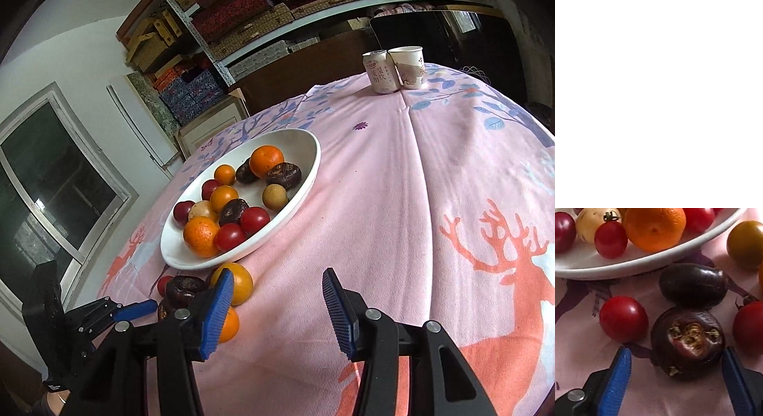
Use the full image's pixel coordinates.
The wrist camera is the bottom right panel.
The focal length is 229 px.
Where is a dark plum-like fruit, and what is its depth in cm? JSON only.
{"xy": [694, 286], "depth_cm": 12.6}
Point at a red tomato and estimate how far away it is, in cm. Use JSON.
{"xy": [623, 319], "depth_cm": 13.0}
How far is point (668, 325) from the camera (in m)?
0.12
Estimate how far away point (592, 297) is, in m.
0.17
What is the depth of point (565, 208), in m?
0.26
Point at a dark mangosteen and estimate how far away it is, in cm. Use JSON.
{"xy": [686, 343], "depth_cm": 11.5}
